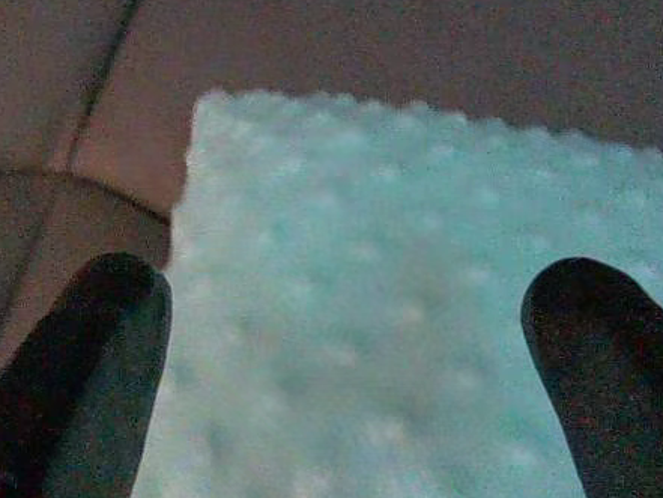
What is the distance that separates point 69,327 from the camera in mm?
75

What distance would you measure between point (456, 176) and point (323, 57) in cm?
10.5

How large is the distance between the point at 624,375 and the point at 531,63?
0.729ft

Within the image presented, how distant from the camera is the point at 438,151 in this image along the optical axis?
7.94 inches

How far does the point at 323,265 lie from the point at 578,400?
3.55 inches

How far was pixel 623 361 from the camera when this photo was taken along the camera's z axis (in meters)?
0.08

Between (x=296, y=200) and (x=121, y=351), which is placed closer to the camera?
(x=121, y=351)

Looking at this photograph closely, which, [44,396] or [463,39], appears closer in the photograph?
[44,396]

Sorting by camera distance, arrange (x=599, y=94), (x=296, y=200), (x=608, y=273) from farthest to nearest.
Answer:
(x=599, y=94) > (x=296, y=200) > (x=608, y=273)

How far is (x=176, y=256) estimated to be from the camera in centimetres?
19.9

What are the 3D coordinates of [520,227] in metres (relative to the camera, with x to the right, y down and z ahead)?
(0.054, -0.006, 0.178)

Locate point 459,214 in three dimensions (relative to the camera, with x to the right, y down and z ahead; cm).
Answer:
(3.7, -1.0, 17.9)

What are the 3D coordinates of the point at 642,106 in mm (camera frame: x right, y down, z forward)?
(132, -61, 262)

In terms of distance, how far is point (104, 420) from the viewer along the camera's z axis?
0.235ft

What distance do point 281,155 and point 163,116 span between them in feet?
0.25

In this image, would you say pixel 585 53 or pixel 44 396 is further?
pixel 585 53

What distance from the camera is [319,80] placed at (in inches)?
10.26

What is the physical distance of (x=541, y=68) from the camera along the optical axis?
26.9 cm

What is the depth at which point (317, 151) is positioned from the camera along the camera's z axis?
203 mm

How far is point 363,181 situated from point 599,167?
0.259 ft

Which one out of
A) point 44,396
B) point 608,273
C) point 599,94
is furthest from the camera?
point 599,94

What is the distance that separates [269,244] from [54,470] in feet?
0.40

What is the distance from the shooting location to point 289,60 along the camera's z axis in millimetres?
265
